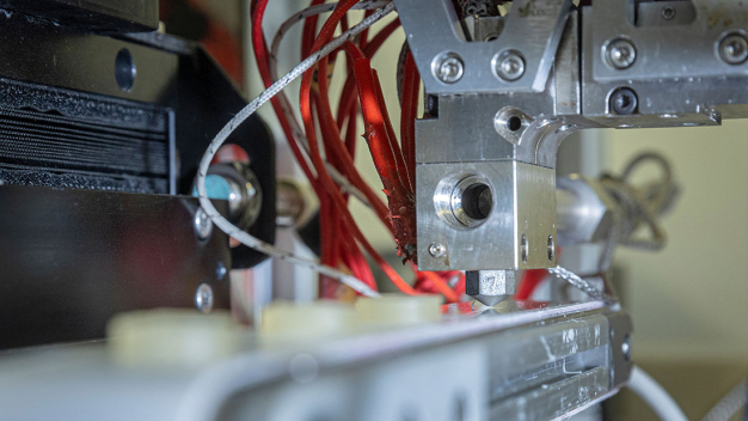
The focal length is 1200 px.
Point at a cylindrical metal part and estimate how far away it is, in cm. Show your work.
Location: (582, 211)
Edge pixels: (578, 177), (586, 242)
Size in the image = √((586 − 578)² + (242 − 177)²) = 65 px
True size ≈ 1.6 cm
Distance = focal length × true size / size in the image = 1200 × 1.6 / 65 = 29.5 cm
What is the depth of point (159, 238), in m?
0.239
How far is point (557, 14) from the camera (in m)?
0.203
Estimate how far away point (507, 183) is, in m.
0.204
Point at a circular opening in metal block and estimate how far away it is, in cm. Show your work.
Location: (464, 201)
Edge pixels: (434, 199), (492, 202)
Size in the image = √((492 − 434)² + (202 − 199)²) = 58 px
True size ≈ 1.0 cm
Distance = focal length × true size / size in the image = 1200 × 1.0 / 58 = 20.7 cm
